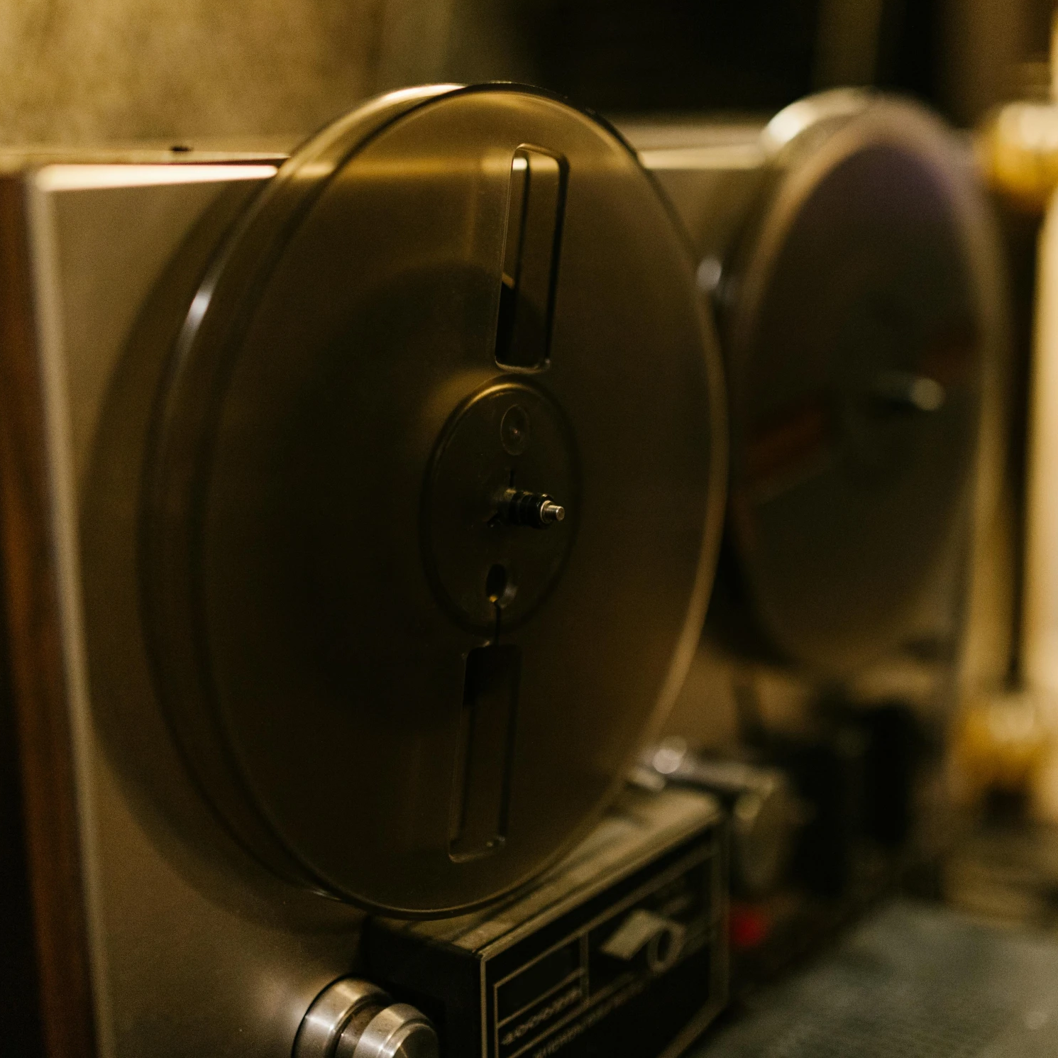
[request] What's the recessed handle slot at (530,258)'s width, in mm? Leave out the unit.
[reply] 12
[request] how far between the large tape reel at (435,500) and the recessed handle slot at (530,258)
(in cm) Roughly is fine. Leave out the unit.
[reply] 6
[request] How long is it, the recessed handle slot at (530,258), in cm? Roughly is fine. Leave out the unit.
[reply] 5
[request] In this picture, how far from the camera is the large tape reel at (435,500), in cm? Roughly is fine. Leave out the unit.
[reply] 42
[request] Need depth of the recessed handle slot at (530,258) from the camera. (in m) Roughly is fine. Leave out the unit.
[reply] 0.44
